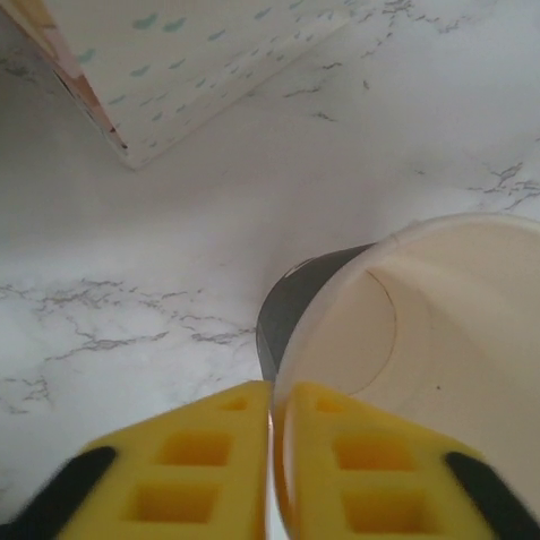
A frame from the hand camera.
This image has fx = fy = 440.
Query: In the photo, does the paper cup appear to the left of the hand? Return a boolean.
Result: false
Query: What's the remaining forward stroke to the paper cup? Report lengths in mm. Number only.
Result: 44
